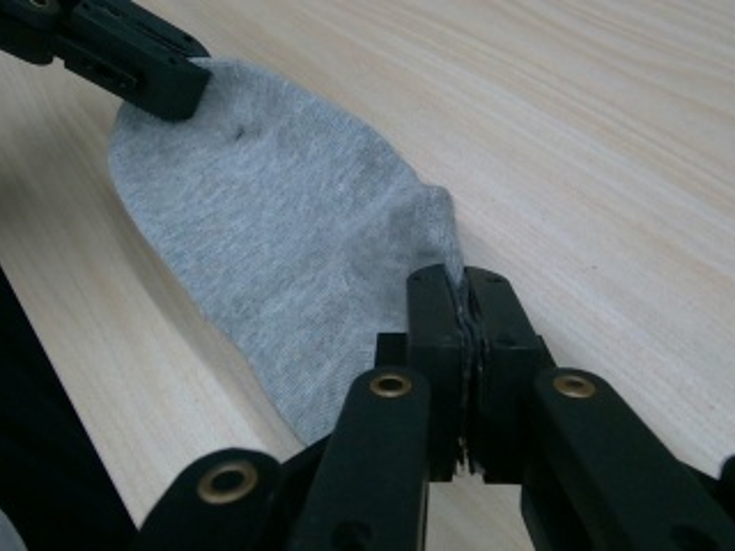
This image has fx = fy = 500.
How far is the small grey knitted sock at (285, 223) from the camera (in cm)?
17.3
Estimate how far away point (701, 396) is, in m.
0.15
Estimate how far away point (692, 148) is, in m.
0.19
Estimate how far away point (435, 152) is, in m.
0.21
